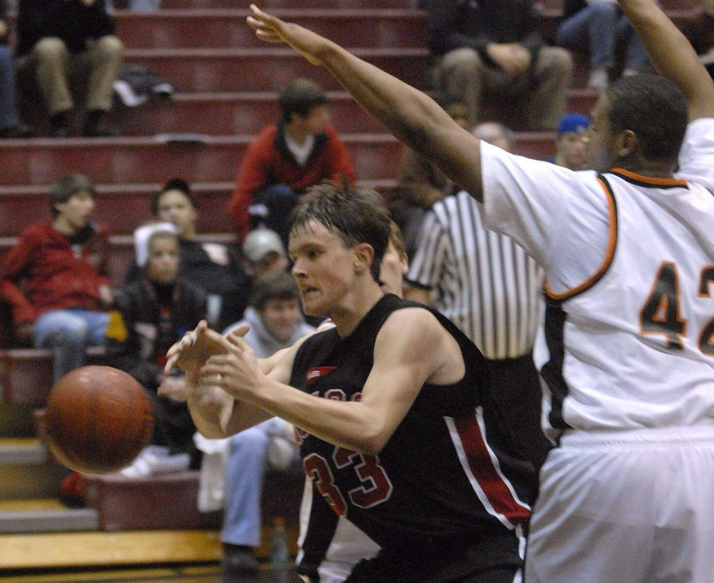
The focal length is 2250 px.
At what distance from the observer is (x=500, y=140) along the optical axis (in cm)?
1113

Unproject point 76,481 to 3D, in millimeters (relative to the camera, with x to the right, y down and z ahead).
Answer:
(-1497, 1013, 11992)

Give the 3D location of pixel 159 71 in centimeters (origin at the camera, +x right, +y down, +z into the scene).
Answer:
(-149, -166, 1700)

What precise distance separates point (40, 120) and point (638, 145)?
38.0 feet

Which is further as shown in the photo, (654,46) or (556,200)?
(654,46)

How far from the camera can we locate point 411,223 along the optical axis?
11344 millimetres

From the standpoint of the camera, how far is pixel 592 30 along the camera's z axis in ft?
56.4

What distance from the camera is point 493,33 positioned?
16.1m

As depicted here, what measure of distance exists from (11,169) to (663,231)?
1055cm

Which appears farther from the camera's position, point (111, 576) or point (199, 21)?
point (199, 21)

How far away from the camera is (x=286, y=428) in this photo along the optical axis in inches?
443

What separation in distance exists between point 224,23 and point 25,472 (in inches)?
258

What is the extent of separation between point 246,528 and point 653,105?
6.06m

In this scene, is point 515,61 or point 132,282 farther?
point 515,61

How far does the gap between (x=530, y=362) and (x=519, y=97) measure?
6.58 metres

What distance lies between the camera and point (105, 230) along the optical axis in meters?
13.5

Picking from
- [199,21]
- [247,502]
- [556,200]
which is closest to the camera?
[556,200]

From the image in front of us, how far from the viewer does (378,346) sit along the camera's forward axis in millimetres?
5363

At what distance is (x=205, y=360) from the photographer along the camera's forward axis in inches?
225

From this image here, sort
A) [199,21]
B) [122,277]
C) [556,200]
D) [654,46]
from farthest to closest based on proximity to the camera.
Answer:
[199,21] > [122,277] > [654,46] > [556,200]

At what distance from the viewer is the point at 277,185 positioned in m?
13.3

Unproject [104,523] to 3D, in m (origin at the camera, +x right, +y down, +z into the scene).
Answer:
(-1.31, 1.20, 11.67)

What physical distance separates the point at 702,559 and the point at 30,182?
10.8 m
